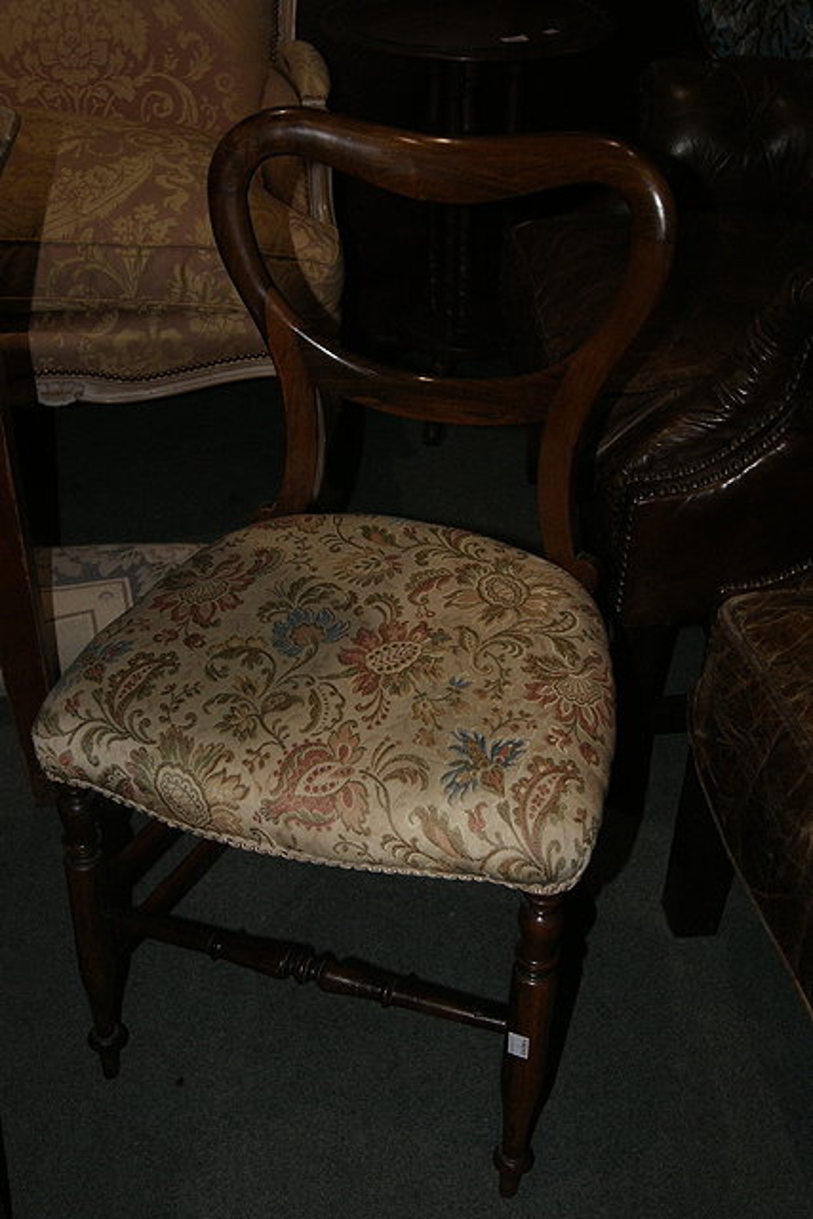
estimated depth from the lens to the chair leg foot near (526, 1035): 173.0 cm.
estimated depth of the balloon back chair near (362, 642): 175.4 cm.
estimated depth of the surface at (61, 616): 225.6 cm.
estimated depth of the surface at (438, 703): 168.4 cm.
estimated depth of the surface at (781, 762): 169.2 cm.
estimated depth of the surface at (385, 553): 187.9 cm.
